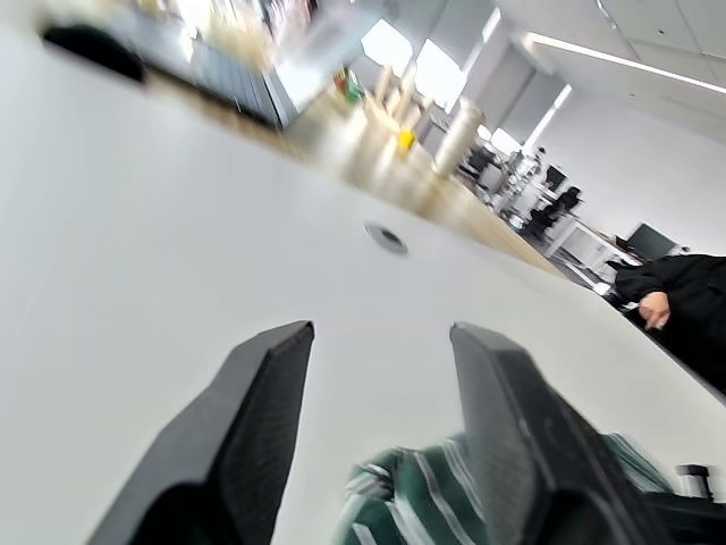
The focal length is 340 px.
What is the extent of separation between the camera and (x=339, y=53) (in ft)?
1.669

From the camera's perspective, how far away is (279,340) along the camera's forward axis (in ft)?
0.262

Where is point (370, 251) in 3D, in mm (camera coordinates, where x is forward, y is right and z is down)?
(348, -2, -46)

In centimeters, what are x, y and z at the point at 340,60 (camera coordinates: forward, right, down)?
(49.8, -4.5, -34.2)

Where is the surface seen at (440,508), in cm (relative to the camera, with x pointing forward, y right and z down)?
(16.0, 3.2, 9.8)

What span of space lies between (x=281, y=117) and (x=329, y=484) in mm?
517

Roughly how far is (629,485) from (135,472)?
3.00 inches

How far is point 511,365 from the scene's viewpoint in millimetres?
71

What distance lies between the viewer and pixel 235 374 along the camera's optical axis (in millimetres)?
69

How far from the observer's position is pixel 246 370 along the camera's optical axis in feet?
0.227

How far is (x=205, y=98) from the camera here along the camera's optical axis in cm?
44.3

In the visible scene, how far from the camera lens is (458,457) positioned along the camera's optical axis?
187 millimetres

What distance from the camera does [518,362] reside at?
2.82 inches

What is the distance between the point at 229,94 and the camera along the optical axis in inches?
18.61

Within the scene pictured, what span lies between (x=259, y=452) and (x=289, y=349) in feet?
0.079
